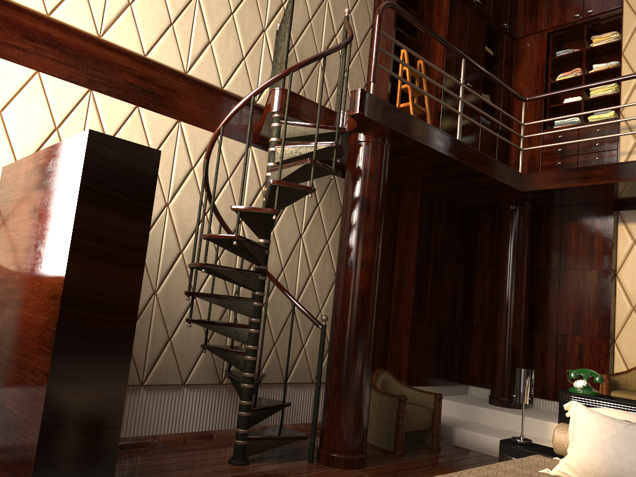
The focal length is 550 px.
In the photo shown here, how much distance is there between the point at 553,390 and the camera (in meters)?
5.07

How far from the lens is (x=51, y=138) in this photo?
125 inches

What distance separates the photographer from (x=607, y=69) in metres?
5.43

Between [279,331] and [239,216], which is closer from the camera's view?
[239,216]

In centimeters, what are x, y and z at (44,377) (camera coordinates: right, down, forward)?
(-100, 51, 201)

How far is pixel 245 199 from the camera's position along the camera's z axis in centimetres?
411

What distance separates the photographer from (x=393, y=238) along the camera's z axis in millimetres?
5291

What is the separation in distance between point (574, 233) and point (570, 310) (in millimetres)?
721

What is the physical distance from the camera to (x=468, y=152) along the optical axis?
432 centimetres

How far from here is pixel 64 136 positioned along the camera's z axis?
10.6 feet

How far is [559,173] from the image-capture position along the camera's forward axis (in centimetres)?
470

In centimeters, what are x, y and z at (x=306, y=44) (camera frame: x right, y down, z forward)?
(-10, -162, 459)

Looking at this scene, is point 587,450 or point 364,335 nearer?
point 587,450

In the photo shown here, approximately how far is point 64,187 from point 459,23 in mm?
4445

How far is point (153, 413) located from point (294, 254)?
5.20 feet

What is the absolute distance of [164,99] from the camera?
3.78 m

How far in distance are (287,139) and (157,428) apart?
2075mm

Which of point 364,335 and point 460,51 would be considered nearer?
point 364,335

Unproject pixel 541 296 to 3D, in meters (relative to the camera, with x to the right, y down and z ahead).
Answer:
(2.15, 0.56, 5.29)

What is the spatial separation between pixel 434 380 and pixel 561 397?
92.4 inches

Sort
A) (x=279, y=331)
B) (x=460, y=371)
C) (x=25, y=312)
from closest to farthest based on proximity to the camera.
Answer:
(x=25, y=312) → (x=279, y=331) → (x=460, y=371)

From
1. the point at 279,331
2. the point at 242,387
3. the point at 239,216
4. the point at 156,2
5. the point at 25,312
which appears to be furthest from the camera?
the point at 279,331

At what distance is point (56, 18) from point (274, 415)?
10.2ft
